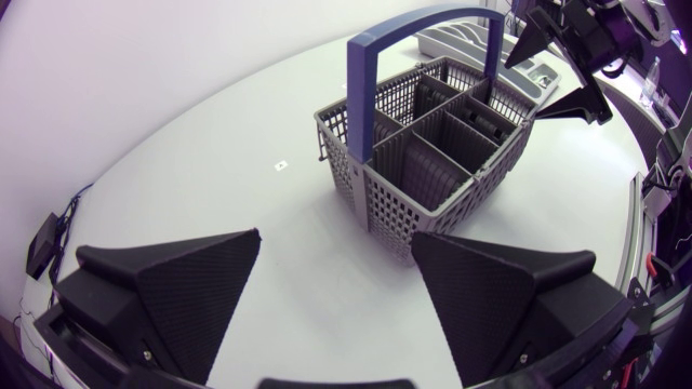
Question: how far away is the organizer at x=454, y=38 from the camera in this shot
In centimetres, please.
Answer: 50.0 cm.

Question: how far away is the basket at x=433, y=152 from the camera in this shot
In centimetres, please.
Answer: 20.6 cm.

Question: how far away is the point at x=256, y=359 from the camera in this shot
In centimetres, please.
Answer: 19.2 cm.

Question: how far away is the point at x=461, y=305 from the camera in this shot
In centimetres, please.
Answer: 6.3 cm.

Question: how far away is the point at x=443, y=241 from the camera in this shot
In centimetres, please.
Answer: 7.9 cm.

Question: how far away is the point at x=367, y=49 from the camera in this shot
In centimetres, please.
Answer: 12.2 cm.

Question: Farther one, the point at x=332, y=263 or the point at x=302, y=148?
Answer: The point at x=302, y=148.

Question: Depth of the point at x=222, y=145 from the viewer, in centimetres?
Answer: 41.7 cm.

